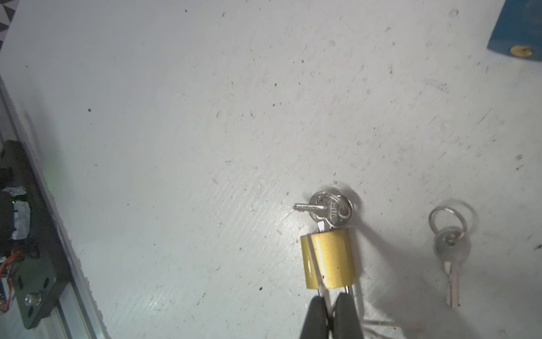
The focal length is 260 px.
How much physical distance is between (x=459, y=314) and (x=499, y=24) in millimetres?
113

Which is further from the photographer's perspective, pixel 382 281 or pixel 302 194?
pixel 302 194

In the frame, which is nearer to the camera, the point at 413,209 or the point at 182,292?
the point at 413,209

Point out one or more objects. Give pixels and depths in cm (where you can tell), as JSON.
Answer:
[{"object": "small brass padlock", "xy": [329, 258], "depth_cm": 11.8}, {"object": "ring", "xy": [432, 217]}, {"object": "desk", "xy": [206, 83], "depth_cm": 19.6}, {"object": "key", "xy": [331, 216], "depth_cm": 12.5}, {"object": "blue padlock", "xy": [535, 17], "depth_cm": 7.9}]

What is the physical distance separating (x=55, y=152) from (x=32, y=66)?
126 millimetres

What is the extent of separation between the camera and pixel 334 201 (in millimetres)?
126

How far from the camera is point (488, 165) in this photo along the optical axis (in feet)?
0.300

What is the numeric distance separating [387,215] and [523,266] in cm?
5.4

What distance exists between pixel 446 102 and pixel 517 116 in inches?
1.07

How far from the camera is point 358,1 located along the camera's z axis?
5.20 inches

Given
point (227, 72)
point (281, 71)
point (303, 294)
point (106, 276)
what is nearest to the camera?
point (303, 294)

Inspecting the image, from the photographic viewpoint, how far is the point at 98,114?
10.86 inches

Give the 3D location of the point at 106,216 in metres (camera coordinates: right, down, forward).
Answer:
(-0.134, 0.038, 0.251)

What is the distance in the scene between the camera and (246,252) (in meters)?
0.161

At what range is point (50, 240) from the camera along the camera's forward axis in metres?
0.286

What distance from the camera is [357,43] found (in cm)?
13.0

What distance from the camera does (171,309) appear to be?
7.67 inches

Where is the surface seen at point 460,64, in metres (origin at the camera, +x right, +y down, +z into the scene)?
(0.084, -0.044, 0.101)
